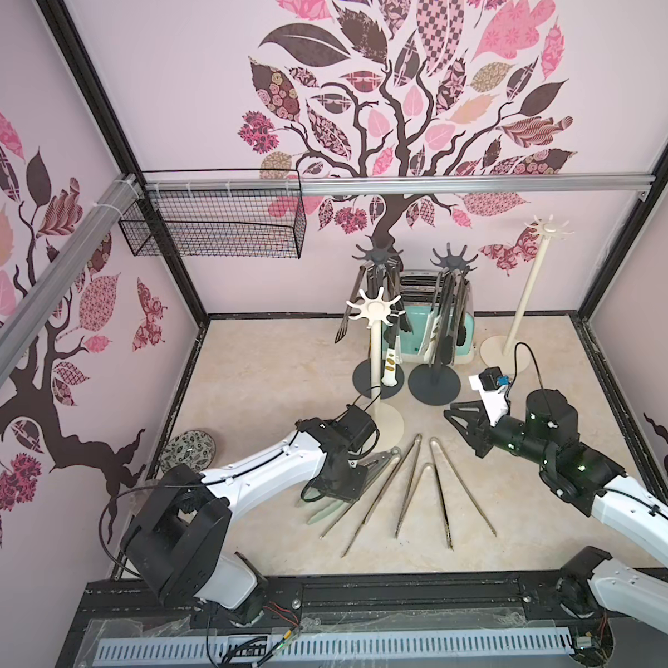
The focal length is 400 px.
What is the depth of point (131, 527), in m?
0.452
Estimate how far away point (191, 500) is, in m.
0.478
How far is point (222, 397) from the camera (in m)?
1.049
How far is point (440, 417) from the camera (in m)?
1.011
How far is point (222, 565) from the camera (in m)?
0.533
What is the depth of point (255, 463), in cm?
51.5
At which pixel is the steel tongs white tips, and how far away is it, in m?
(429, 343), 0.861 m
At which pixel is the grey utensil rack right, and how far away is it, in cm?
(438, 383), 107.1 cm
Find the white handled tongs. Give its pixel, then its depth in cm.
(394, 355), 73.6 cm
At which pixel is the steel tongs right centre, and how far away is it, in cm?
(433, 442), 96.6 cm
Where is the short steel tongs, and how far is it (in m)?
(428, 466), 0.925 m
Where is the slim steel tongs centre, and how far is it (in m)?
(409, 477), 0.895 m
